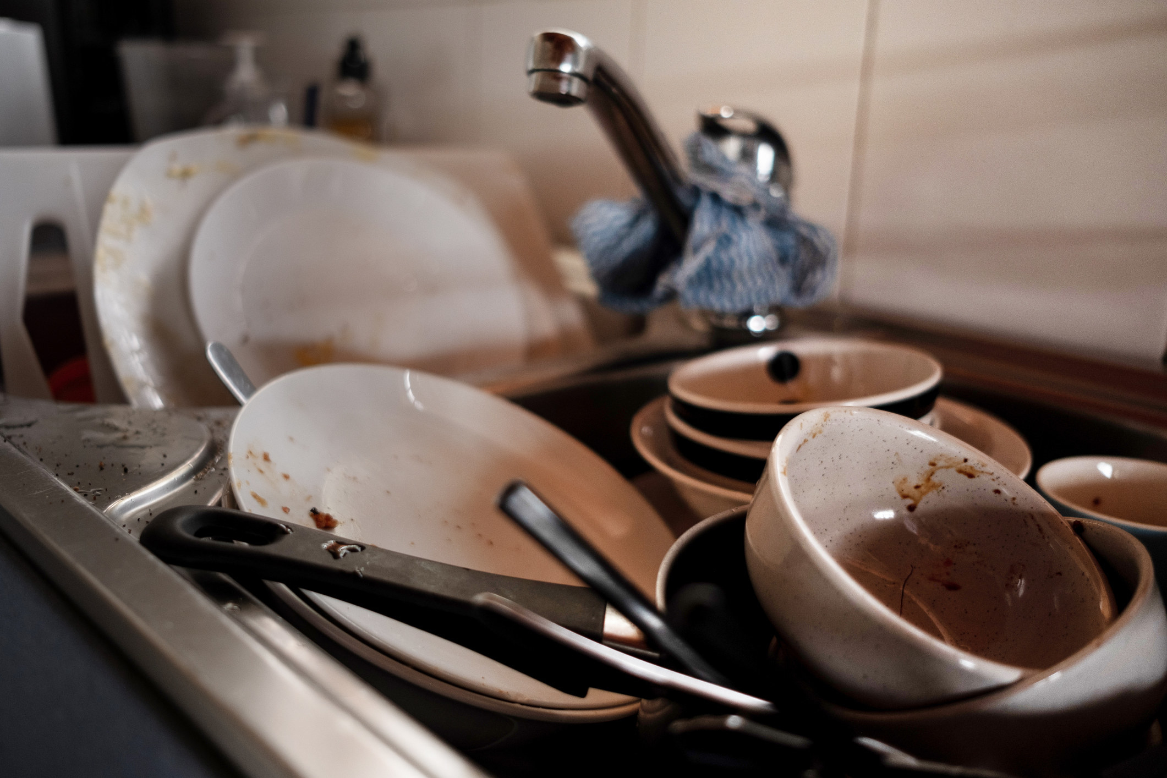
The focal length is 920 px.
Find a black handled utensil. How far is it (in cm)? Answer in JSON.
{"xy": [397, 587], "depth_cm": 28.8}
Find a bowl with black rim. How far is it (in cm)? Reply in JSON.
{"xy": [787, 388], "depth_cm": 48.1}
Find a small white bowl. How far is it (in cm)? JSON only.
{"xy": [914, 561], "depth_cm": 34.3}
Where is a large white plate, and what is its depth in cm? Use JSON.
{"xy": [195, 185], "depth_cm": 58.4}
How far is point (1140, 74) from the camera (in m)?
0.493
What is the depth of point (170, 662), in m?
0.266
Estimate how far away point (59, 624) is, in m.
0.298
